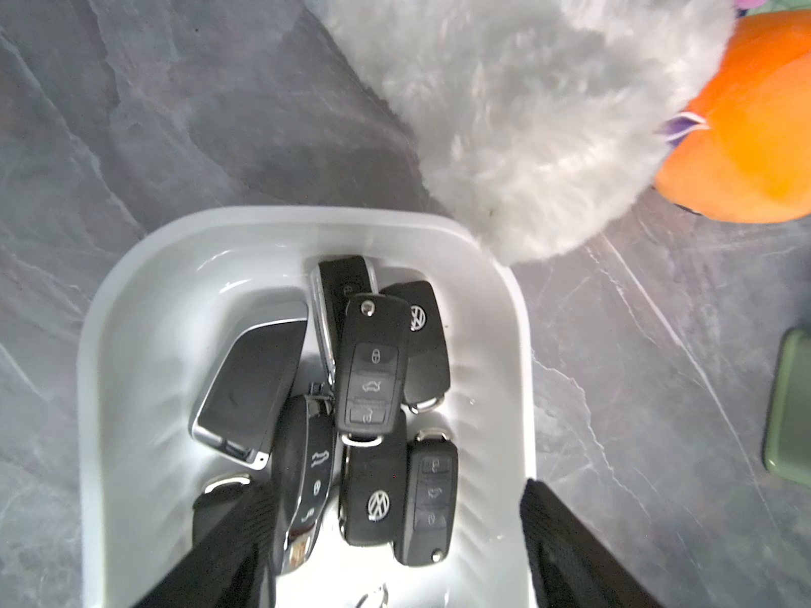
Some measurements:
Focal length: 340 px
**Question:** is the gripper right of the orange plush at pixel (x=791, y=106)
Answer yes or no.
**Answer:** No.

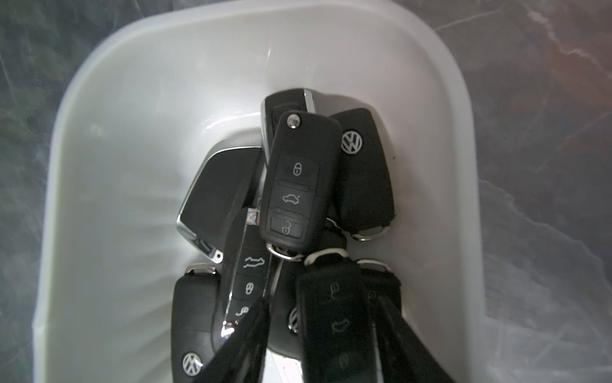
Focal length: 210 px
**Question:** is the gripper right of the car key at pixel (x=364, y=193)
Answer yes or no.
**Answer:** No.

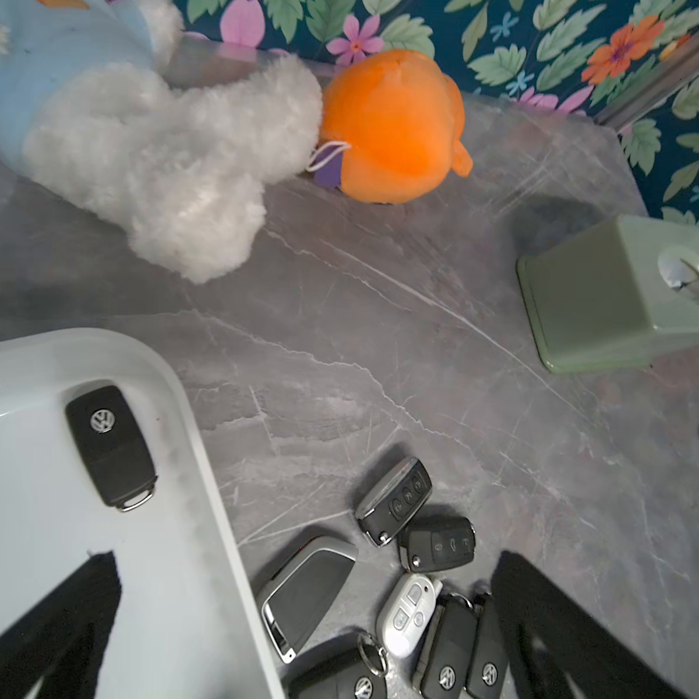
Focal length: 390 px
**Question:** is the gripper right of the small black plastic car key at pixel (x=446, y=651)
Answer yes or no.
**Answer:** No.

